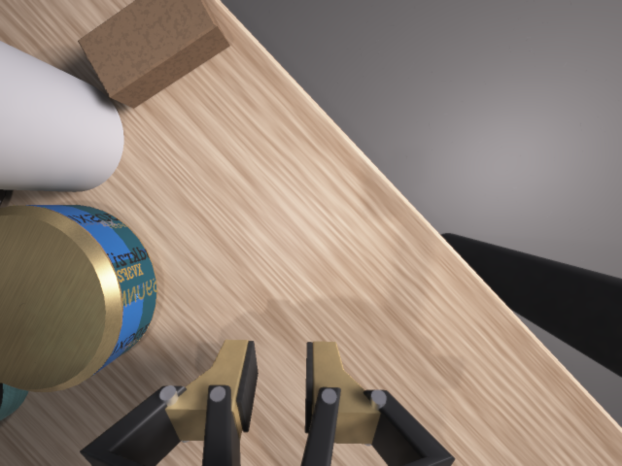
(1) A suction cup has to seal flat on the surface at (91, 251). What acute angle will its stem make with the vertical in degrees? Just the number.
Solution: 44
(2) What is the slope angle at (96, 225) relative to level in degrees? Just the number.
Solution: 90
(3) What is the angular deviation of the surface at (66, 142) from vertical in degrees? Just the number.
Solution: 0
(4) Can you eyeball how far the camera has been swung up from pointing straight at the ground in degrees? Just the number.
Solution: 7
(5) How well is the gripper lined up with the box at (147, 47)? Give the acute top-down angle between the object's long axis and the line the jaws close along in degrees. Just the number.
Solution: 30
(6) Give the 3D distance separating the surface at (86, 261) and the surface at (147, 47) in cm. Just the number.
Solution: 9.5
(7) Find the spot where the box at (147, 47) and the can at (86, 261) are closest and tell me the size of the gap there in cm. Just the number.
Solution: 5.4
